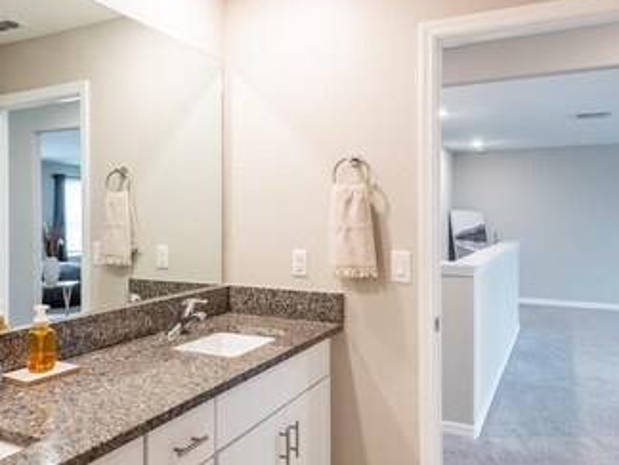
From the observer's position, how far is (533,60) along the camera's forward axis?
366 cm

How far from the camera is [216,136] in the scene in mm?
2597

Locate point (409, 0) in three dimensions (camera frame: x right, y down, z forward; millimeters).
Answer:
(368, -881, 2317)

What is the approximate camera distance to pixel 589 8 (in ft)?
6.83

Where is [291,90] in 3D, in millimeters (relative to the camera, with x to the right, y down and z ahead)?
(-88, -599, 2503)

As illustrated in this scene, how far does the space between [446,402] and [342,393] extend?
145 centimetres

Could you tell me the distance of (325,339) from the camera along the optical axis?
2359 mm

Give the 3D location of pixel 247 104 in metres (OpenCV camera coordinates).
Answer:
(-0.28, -0.57, 2.58)

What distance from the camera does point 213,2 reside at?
2535 mm

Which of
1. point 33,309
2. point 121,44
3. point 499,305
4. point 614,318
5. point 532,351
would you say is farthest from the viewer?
point 614,318

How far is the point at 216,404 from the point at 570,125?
6.52m

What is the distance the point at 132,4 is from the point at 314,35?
30.1 inches

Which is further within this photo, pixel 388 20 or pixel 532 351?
pixel 532 351

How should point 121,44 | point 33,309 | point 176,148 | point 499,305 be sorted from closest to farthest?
point 33,309 → point 121,44 → point 176,148 → point 499,305

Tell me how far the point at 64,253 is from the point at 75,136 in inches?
15.9

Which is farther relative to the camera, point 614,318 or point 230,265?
point 614,318

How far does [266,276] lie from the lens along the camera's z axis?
258 cm

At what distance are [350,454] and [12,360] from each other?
56.7 inches

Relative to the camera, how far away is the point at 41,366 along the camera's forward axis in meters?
1.55

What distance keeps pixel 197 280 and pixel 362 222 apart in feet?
2.44

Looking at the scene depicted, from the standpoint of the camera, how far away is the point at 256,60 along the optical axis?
2.56m

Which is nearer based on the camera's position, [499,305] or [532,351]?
[499,305]

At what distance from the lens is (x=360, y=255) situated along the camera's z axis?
2.31 meters
